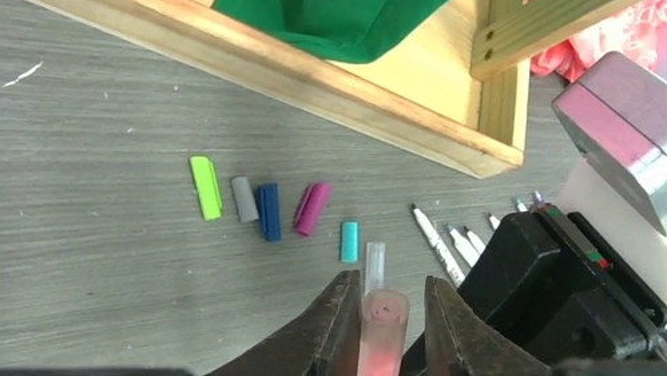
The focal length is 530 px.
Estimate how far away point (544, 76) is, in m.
0.58
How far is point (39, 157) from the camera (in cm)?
29.6
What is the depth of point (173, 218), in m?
0.34
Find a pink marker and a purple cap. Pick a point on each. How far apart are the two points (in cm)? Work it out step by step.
Pink marker: pixel (385, 307), depth ≈ 13.8 cm
Purple cap: pixel (316, 196), depth ≈ 38.6 cm
Difference in the image plane ≈ 7.2 cm
Depth difference = 38.6 − 13.8 = 24.8 cm
Total distance = √(difference in the image plane² + depth difference²) = √(7.2² + 24.8²) = 25.8 cm
